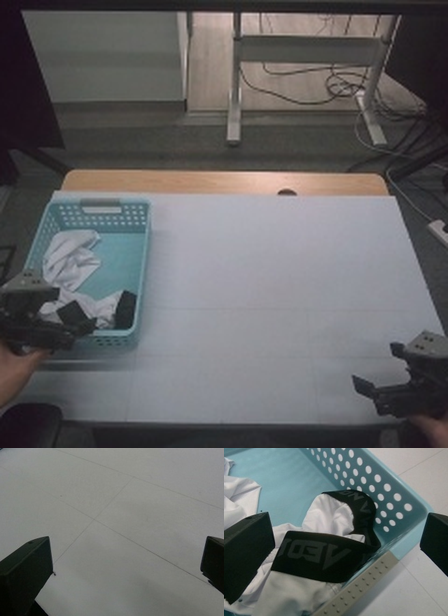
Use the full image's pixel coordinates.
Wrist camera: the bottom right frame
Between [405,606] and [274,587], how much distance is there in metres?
0.151

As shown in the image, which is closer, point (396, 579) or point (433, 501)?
point (396, 579)

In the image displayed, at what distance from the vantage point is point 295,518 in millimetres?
206

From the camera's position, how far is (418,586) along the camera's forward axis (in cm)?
19.0

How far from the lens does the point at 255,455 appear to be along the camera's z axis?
24.6cm

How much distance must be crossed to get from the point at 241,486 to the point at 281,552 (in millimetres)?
143

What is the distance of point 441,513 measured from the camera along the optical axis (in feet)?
0.804

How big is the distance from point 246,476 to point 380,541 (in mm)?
220

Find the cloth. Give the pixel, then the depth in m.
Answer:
(323, 553), 0.113 m

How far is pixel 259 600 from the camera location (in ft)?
0.369

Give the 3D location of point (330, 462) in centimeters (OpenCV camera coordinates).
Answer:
(-0.8, -9.9, 21.5)

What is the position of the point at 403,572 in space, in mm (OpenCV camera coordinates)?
(87, 53, 195)

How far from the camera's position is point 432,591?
18.9 centimetres

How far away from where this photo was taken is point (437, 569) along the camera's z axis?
20.2 cm

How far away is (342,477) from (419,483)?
5.98 inches

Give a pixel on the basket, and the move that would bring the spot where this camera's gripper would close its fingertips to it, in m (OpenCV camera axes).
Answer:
(398, 507), offset (0.062, -0.022, 0.053)

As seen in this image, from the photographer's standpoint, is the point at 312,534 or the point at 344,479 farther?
the point at 344,479

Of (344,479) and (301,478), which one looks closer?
(344,479)

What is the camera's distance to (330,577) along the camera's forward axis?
0.111m
